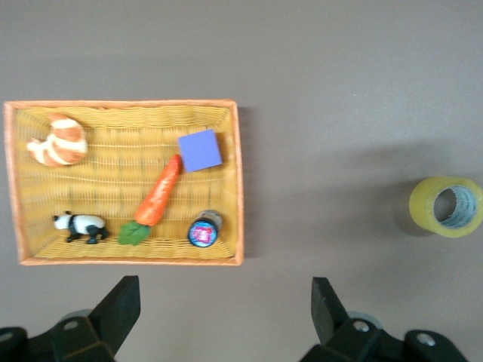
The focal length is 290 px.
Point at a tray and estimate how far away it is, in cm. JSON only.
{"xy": [237, 182], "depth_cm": 49.0}
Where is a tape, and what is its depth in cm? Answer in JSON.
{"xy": [446, 207], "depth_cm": 56.4}
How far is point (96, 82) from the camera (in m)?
0.55
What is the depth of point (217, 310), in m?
0.58
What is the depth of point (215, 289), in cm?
57.7
